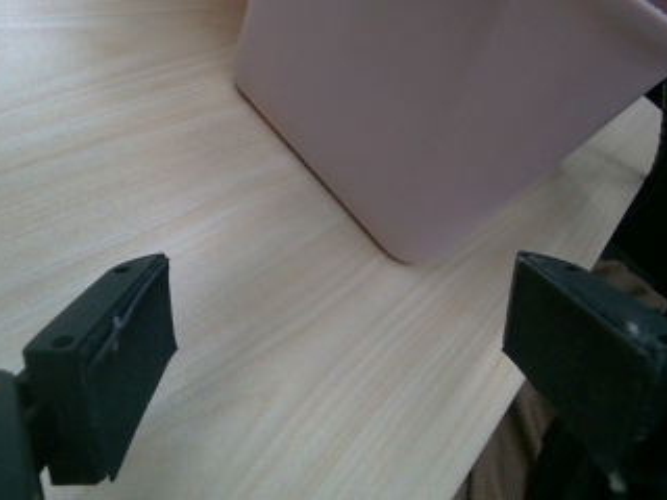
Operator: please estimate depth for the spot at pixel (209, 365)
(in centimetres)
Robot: Approx. 15.4 cm.
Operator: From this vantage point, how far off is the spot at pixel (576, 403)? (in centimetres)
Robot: Approx. 8.0 cm.
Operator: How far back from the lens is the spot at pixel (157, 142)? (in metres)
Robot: Approx. 0.193 m.
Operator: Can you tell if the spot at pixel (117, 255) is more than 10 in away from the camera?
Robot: No.
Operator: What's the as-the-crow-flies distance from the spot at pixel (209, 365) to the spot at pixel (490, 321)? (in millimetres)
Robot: Approx. 142 mm.
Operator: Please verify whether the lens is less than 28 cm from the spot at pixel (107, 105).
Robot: Yes.
